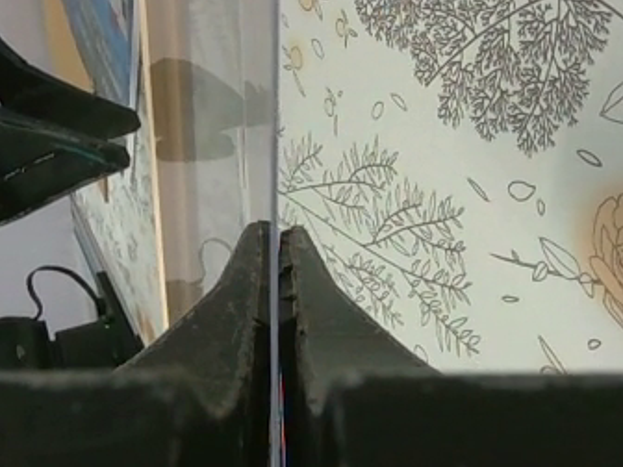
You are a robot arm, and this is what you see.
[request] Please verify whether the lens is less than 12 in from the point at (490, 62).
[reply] yes
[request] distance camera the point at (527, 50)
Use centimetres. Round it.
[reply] approximately 15 cm
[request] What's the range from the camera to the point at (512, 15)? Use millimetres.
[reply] approximately 151 mm
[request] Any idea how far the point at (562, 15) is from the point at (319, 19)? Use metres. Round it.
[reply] approximately 0.10 m
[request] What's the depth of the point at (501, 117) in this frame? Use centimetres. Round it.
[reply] approximately 16 cm
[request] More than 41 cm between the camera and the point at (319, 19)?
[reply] no
